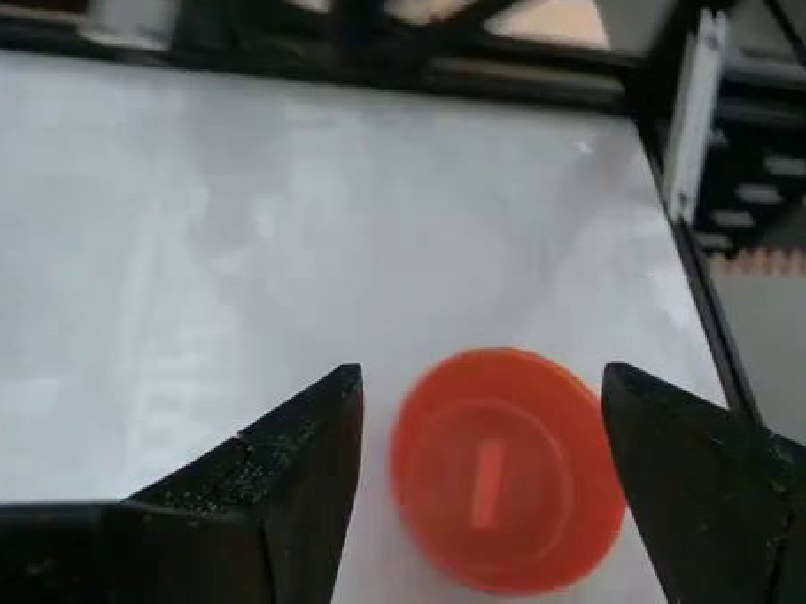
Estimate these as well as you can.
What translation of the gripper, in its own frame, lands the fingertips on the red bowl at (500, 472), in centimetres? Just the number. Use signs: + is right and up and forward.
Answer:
[2.7, -14.7, 16.8]
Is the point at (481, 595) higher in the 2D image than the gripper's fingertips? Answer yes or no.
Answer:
no
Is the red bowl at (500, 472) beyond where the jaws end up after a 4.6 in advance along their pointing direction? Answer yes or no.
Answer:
yes
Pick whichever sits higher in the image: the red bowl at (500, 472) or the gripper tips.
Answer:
the gripper tips
